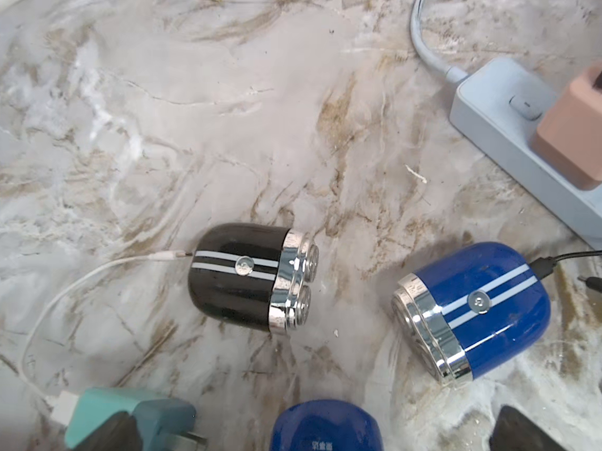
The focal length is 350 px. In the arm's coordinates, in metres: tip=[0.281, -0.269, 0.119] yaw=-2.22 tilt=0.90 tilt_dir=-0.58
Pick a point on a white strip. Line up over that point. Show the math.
White strip: pixel (512, 273)
Where the gripper would land: (331, 415)
Gap right in the image ≈ 0.092 m
Gap up in the image ≈ 0.059 m
Image right, in the arm's axes = (cos(yaw), sin(yaw)) = (cos(-2.22), sin(-2.22)) = (-0.605, -0.797)
Image up, in the arm's axes = (-sin(yaw), cos(yaw)) = (0.797, -0.605)
Move = gap right · image right + gap up · image up = 0.092 · (-0.605, -0.797) + 0.059 · (0.797, -0.605) = (-0.009, -0.109) m
Target = tip + move = (0.281, -0.269) + (-0.009, -0.109) = (0.272, -0.378) m
Length of the move = √((-0.009)² + (-0.109)²) = 0.109 m
Lined up before moving (within 0.02 m)? 0.109 ≥ 0.02, so no
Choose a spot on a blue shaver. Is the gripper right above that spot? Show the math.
Blue shaver: pixel (470, 304)
Where the gripper would land: (331, 415)
Gap right in the image ≈ 0.068 m
Gap up in the image ≈ 0.044 m
Image right, in the arm's axes = (cos(yaw), sin(yaw)) = (cos(-2.22), sin(-2.22)) = (-0.605, -0.797)
Image up, in the arm's axes = (-sin(yaw), cos(yaw)) = (0.797, -0.605)
Move = gap right · image right + gap up · image up = 0.068 · (-0.605, -0.797) + 0.044 · (0.797, -0.605) = (-0.006, -0.081) m
Target = tip + move = (0.281, -0.269) + (-0.006, -0.081) = (0.275, -0.350) m
Length of the move = √((-0.006)² + (-0.081)²) = 0.081 m
Lined up (within 0.02 m)? 0.081 ≥ 0.02, so no
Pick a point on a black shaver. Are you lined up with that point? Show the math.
Black shaver: pixel (253, 269)
Where the gripper would land: (331, 415)
Gap right in the image ≈ -0.039 m
Gap up in the image ≈ 0.065 m
Image right, in the arm's axes = (cos(yaw), sin(yaw)) = (cos(-2.22), sin(-2.22)) = (-0.605, -0.797)
Image up, in the arm's axes = (-sin(yaw), cos(yaw)) = (0.797, -0.605)
Move = gap right · image right + gap up · image up = -0.039 · (-0.605, -0.797) + 0.065 · (0.797, -0.605) = (0.075, -0.008) m
Target = tip + move = (0.281, -0.269) + (0.075, -0.008) = (0.356, -0.277) m
Length of the move = √(0.075² + (-0.008)²) = 0.075 m
Lined up (within 0.02 m)? 0.075 ≥ 0.02, so no
